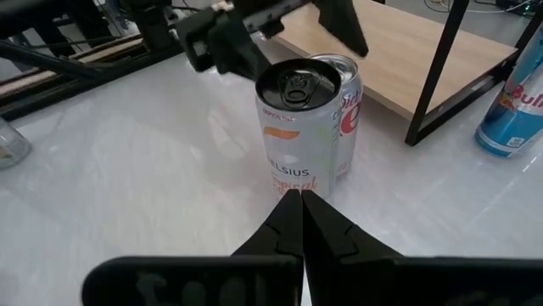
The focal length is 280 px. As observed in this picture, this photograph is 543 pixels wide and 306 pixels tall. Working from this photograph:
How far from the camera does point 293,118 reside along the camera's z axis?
0.16 metres

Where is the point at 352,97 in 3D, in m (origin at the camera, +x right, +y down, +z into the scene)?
(0.067, -0.049, 0.243)

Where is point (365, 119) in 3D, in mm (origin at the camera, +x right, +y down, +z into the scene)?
(120, -46, 373)

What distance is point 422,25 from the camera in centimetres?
42.9

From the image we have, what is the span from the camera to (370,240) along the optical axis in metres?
0.07

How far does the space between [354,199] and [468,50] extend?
26.8 cm

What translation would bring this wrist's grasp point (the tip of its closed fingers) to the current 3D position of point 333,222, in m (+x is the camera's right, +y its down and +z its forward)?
(0.005, 0.001, -0.032)

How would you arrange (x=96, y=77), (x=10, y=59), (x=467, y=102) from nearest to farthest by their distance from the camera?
(x=467, y=102)
(x=10, y=59)
(x=96, y=77)

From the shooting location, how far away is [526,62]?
9.89 inches

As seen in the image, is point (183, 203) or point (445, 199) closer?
point (445, 199)

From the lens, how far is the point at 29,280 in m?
0.27

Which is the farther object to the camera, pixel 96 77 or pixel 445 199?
pixel 96 77

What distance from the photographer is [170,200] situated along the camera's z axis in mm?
320

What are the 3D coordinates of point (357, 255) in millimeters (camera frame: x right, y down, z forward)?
(18, 22, 60)

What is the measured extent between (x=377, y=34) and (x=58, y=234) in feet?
1.63

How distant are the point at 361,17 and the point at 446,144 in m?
0.26

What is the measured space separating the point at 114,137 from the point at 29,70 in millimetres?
308

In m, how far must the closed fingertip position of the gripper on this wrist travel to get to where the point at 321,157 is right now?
0.09

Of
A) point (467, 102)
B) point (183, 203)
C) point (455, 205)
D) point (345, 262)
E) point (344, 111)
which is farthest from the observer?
point (467, 102)

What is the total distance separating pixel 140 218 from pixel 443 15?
9.555ft

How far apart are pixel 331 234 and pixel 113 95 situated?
1.705 feet

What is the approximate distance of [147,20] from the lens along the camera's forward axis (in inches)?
19.47

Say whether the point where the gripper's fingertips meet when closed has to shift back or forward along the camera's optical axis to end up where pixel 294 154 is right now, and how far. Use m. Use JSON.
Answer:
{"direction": "forward", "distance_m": 0.077}

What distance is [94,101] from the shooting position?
47.3 cm

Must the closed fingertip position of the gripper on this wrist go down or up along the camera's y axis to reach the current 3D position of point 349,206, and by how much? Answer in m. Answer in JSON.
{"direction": "down", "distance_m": 0.037}

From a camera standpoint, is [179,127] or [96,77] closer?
[179,127]

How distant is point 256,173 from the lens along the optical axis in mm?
333
